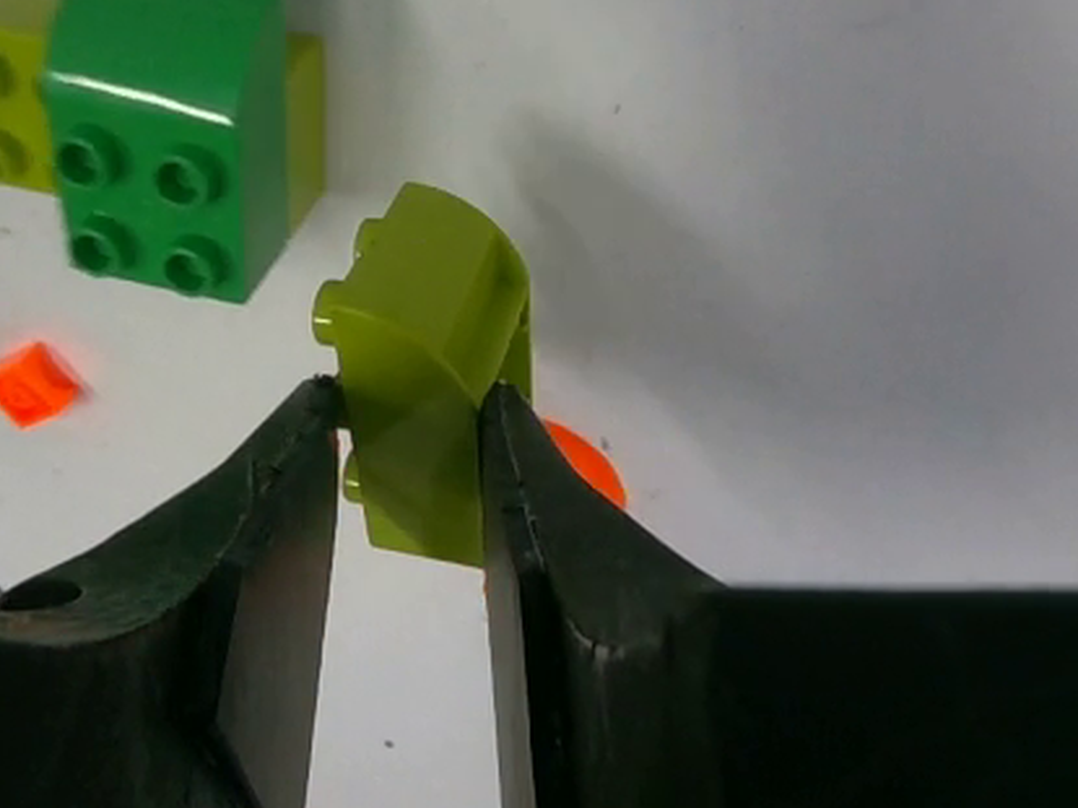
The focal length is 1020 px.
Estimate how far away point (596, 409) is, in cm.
20.5
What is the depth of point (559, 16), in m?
0.162
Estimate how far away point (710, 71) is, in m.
0.161
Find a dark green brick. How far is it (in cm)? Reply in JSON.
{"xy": [172, 126], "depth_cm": 14.6}
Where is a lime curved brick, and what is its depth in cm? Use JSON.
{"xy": [427, 352], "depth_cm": 13.3}
